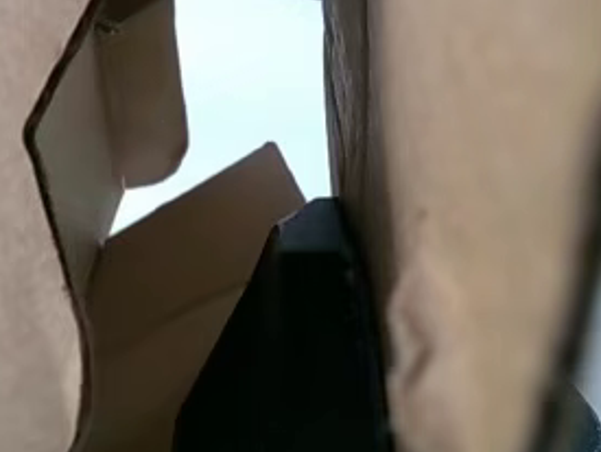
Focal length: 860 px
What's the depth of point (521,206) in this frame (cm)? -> Its depth is about 5.3 cm.
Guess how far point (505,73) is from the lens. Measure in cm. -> That's 5.2 cm.
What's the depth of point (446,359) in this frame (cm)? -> 5.8 cm, roughly.
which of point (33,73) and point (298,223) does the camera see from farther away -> Point (298,223) sits farther back.
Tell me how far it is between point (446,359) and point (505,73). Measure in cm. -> 1.9 cm or so.
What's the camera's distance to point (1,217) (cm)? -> Depth: 5.3 cm.
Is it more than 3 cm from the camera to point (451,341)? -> yes
